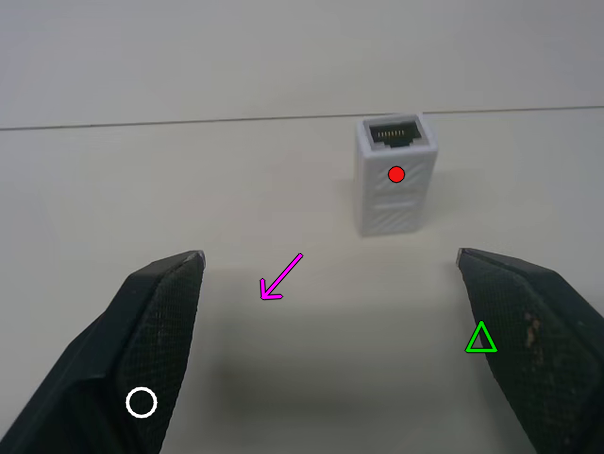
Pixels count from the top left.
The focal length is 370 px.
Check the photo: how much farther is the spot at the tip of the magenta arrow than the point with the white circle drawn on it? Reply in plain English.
Just about 4.3 centimetres.
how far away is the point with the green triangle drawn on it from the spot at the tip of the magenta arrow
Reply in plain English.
That's roughly 5.6 centimetres.
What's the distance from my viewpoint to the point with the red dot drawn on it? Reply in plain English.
Estimated at 9.8 centimetres.
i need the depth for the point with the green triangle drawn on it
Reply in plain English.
Close to 8.5 centimetres.
